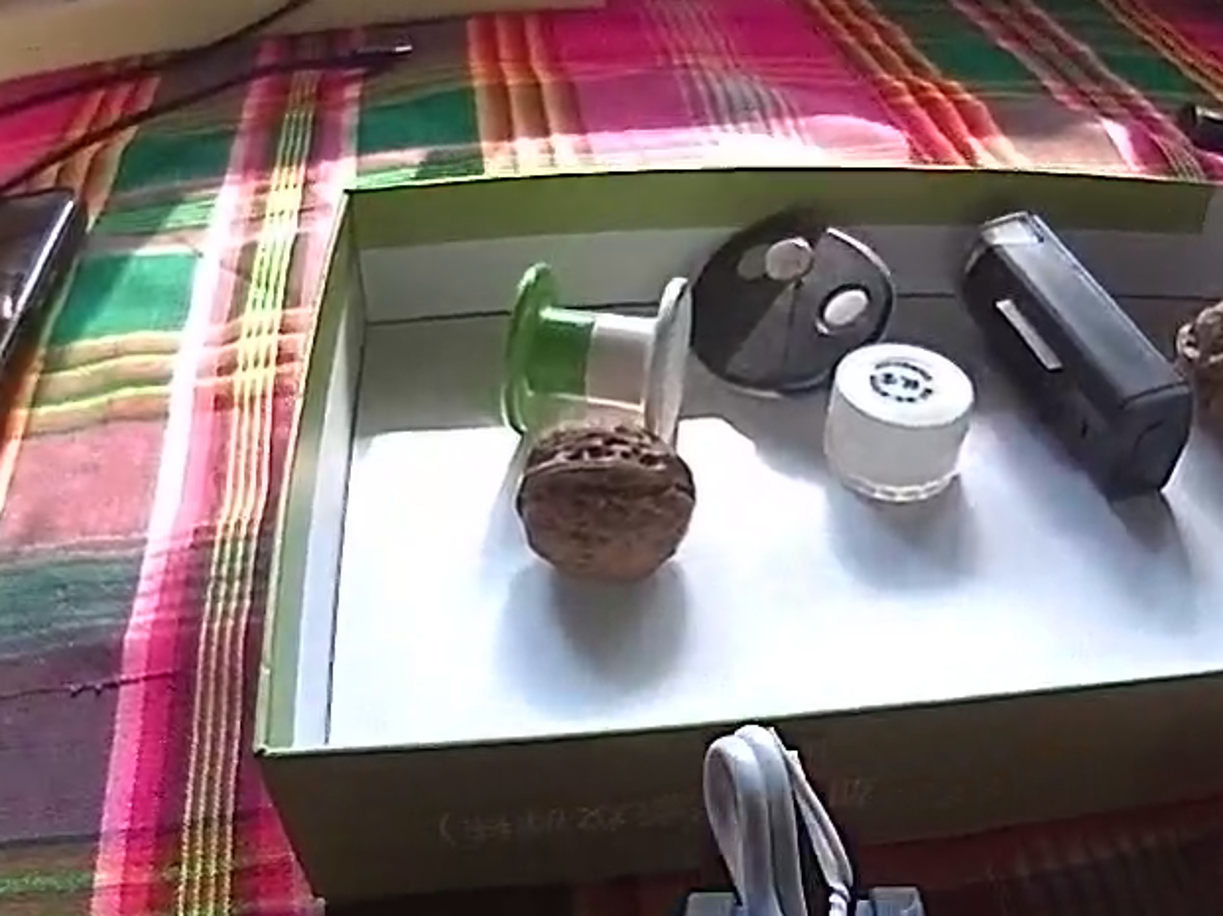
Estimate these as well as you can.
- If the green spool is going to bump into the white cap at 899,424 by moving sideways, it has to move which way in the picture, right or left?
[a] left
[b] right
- [b]
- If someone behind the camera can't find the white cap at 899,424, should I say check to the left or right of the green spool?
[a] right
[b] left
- [a]
